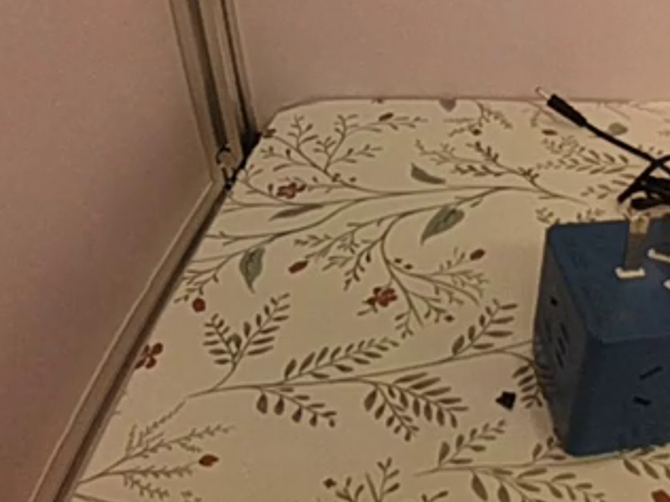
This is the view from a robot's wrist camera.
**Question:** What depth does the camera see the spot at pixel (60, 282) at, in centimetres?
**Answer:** Around 33.9 cm.

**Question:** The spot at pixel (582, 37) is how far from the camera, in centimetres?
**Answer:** Around 41.6 cm.

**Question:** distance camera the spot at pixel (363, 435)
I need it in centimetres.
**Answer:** Around 26.0 cm.

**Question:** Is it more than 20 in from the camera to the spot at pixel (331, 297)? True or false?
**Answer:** False.

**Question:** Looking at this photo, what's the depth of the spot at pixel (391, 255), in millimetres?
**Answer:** Around 342 mm.

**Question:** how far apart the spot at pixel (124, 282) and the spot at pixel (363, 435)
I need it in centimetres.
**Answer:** Around 19.4 cm.

